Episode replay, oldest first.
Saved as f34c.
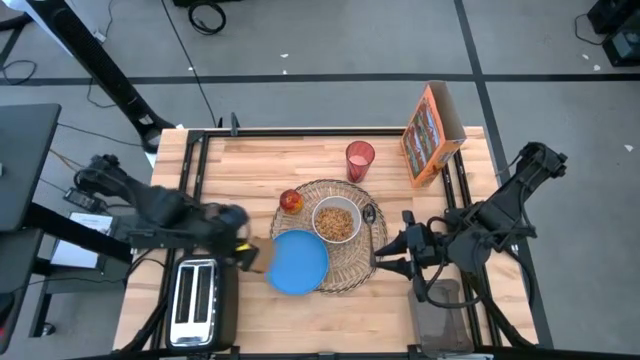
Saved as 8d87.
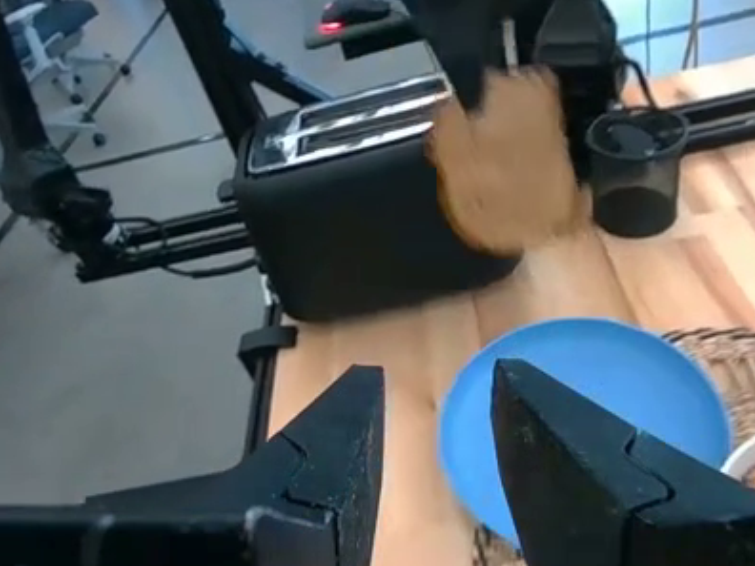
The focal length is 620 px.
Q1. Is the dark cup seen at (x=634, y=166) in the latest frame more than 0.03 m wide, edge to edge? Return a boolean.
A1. True

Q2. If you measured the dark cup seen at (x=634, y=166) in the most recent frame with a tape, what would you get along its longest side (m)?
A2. 0.125 m, roughly.

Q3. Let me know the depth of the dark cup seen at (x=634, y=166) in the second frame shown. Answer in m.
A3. Its depth is about 0.572 m.

